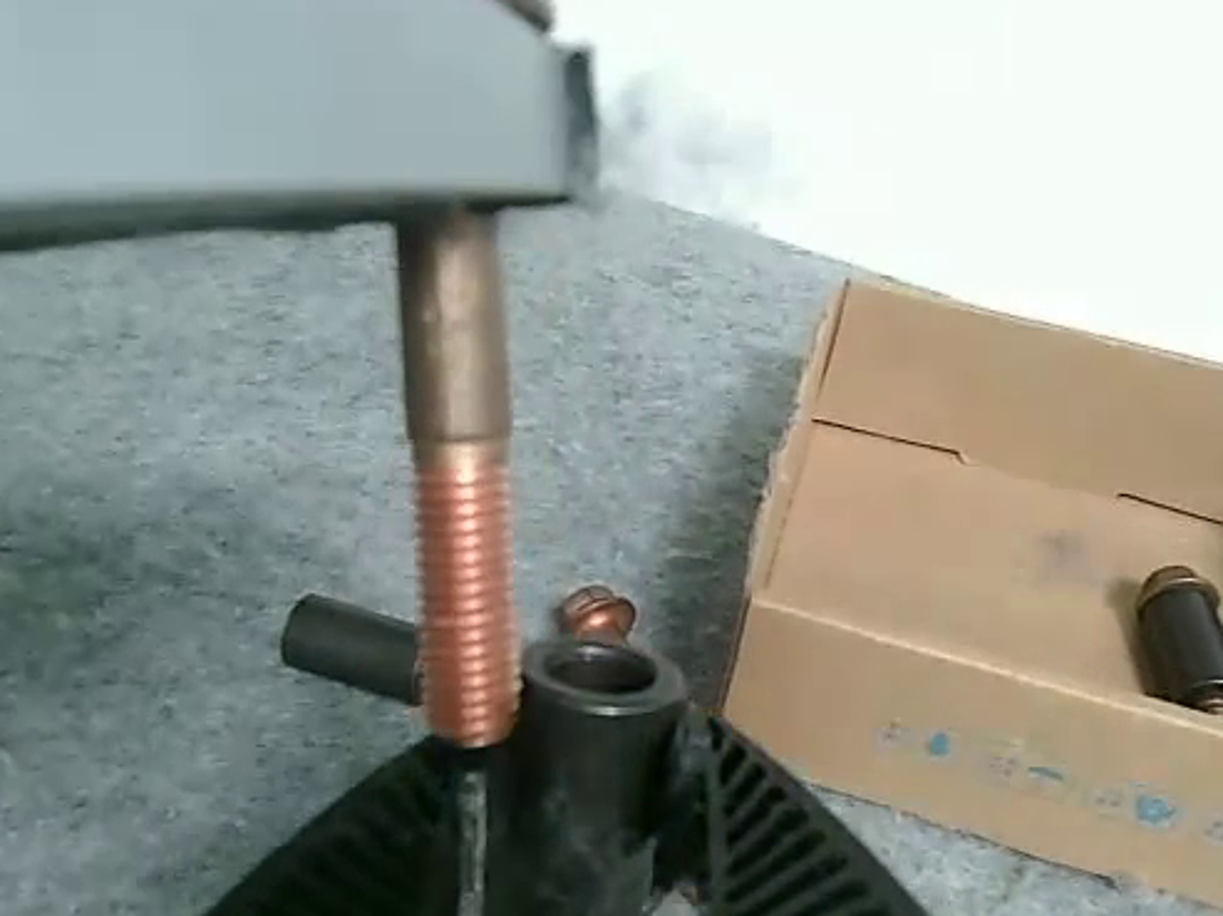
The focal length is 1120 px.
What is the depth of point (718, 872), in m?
0.10
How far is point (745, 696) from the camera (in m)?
0.24
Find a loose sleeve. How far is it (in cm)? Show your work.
Pixel: (353, 644)
Endpoints: (346, 683), (368, 612)
Span in the image = sqrt((368 - 346)^2 + (683 - 612)^2) = 74 px
Physical span ≈ 1.7 cm
Depth = focal length * physical span / span in the image = 1120 * 1.7 / 74 = 25.7 cm
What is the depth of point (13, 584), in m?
0.27
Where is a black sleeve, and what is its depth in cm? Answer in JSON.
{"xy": [571, 889], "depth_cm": 11.6}
